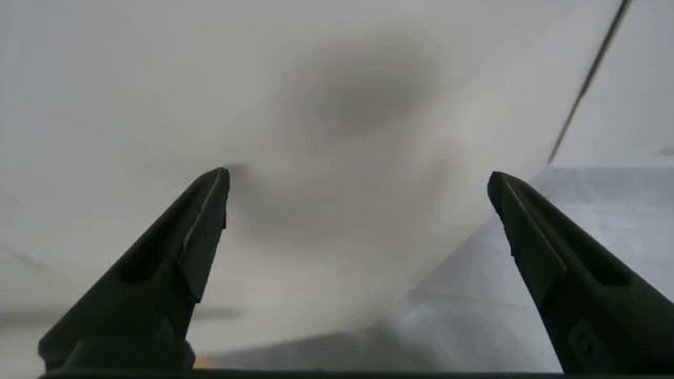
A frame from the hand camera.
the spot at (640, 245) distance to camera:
0.577 m.
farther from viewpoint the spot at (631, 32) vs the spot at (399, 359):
The spot at (399, 359).
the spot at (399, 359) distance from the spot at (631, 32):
0.622 m.
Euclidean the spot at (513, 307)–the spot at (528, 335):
0.049 m.
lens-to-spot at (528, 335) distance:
0.607 m.
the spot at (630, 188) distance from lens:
0.594 m.
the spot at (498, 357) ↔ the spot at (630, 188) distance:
0.375 m.
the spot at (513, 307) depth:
0.626 m.
